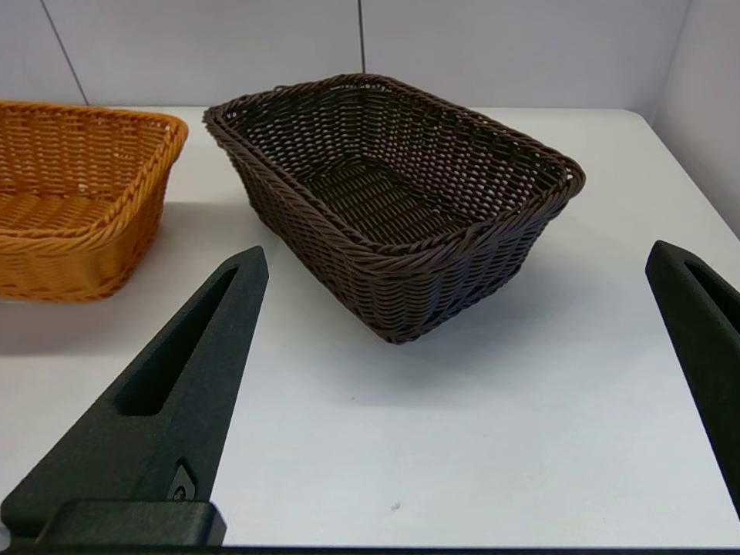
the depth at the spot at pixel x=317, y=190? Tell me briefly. About 51.0 centimeters from the camera.
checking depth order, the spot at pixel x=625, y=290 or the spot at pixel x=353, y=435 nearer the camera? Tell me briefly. Should be the spot at pixel x=353, y=435.
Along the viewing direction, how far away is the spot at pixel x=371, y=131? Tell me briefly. 53.5 centimeters, roughly.
